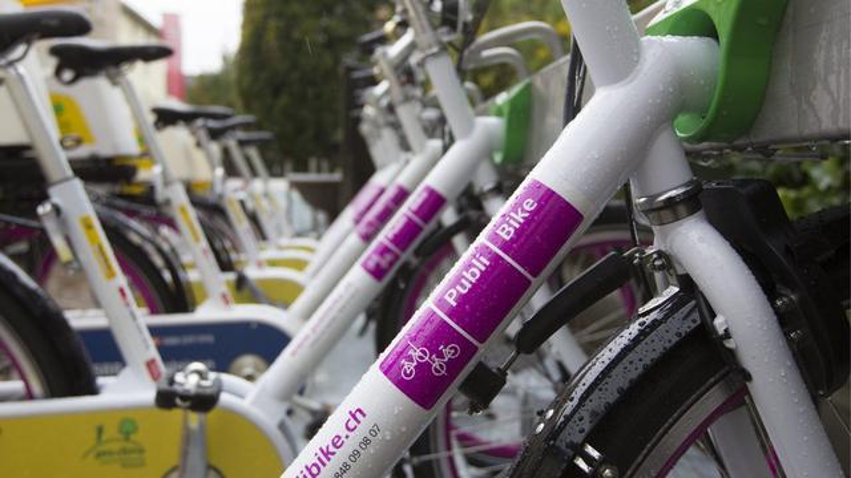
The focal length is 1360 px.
How long is the black bicycle saddle at (100, 57) physically? Answer in meters. Answer in JSON.
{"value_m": 0.25}
what depth is the black bicycle saddle at (100, 57) at
Answer in meters. Answer in JSON.
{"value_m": 2.96}
